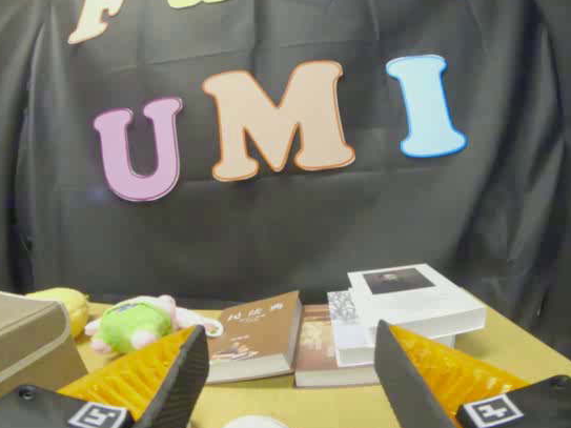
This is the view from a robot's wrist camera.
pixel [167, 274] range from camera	988 mm.
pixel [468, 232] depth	849 mm.
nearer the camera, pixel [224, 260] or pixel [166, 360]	Pixel [166, 360].
